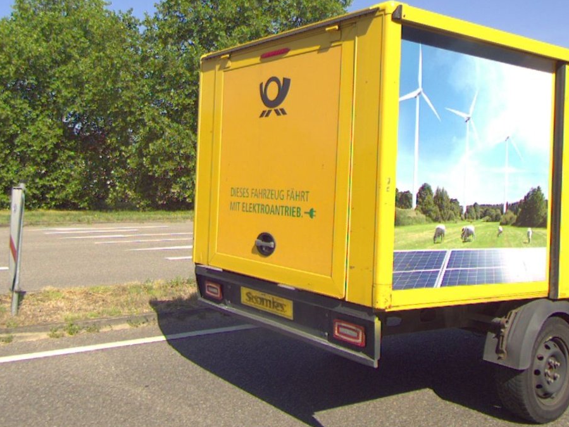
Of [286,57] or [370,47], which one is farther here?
[370,47]

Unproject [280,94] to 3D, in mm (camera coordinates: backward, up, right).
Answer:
(-2787, 513, -24)

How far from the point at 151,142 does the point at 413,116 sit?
139 centimetres

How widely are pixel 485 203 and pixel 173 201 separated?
6.33ft

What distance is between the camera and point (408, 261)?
11.1 ft

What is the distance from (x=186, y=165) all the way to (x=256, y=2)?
2.46 ft

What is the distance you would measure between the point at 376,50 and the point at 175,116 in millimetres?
1115

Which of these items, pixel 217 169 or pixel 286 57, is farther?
pixel 286 57

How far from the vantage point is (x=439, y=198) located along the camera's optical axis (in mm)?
3494

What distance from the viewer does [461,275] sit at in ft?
11.8

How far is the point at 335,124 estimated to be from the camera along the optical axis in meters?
2.98

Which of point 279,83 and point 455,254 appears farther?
point 455,254

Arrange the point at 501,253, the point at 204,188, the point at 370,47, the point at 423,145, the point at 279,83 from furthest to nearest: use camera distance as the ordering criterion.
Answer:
the point at 501,253
the point at 423,145
the point at 370,47
the point at 279,83
the point at 204,188

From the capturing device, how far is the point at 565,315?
16.2 feet

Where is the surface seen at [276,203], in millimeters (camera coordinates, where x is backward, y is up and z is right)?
(-2805, 43, -38)

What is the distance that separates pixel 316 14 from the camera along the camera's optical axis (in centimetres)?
289

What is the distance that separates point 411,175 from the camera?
3.35m

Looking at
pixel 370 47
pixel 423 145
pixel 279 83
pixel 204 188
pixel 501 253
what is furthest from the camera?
pixel 501 253

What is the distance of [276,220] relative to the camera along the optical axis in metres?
2.83

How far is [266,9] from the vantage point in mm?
2714

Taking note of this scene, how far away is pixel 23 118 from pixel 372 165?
4270cm

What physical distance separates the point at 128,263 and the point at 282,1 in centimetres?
134

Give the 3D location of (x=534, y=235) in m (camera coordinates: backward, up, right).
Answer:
(-4.02, -0.11, 1.46)
